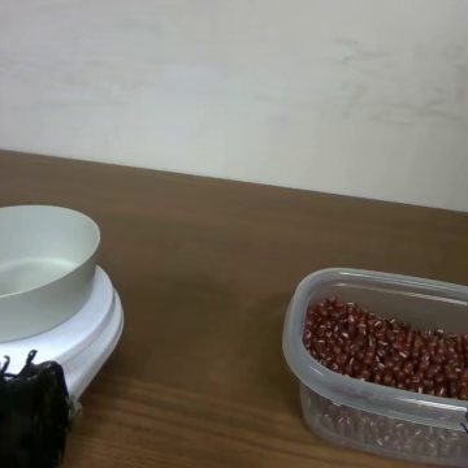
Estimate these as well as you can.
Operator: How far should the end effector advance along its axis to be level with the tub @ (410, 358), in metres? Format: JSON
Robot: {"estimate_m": 0.148}
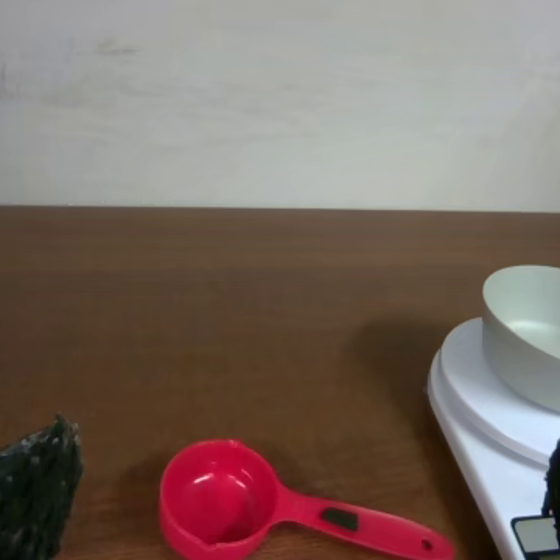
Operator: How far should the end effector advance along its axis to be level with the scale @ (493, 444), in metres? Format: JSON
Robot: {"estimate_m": 0.155}
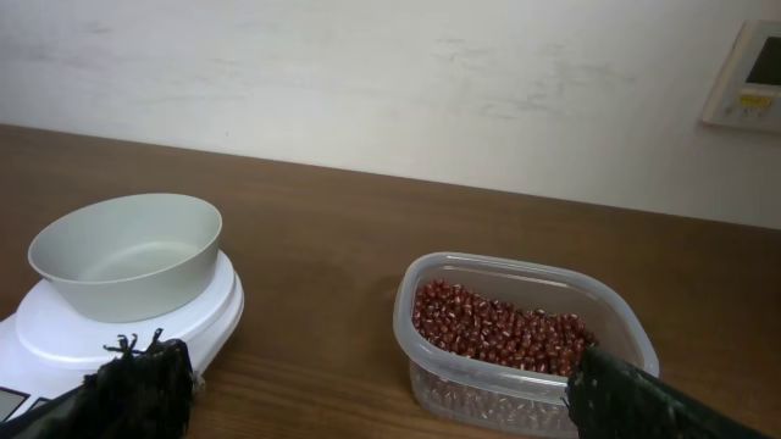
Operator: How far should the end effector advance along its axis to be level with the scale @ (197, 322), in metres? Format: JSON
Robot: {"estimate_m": 0.151}
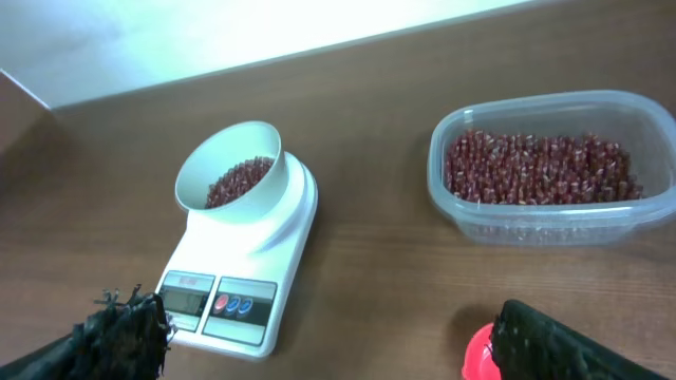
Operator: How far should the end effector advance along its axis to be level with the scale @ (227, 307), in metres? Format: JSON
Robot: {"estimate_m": 0.174}
